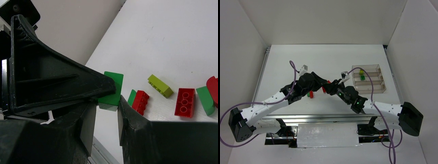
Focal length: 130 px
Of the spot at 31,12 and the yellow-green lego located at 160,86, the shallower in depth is the spot at 31,12.
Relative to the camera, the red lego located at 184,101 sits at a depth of 283 mm.
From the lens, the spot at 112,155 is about 349 mm away.
